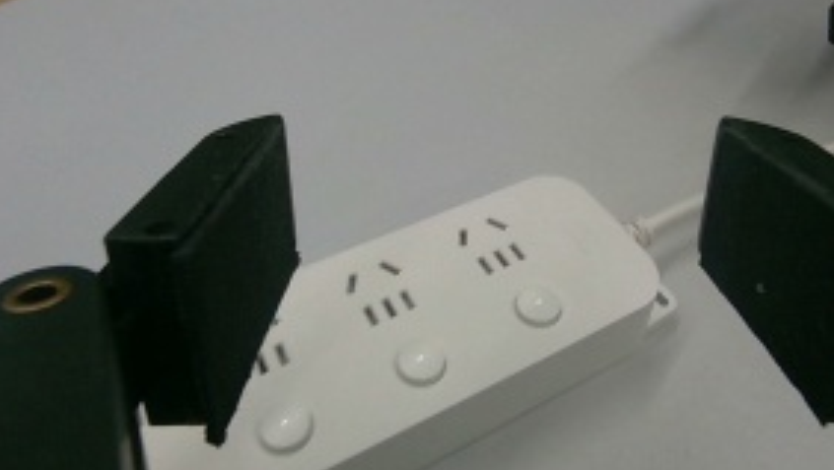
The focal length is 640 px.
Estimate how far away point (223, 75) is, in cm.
34.9
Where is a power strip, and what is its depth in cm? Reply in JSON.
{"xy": [453, 320], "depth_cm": 20.2}
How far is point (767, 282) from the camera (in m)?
0.093
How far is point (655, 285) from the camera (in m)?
0.212
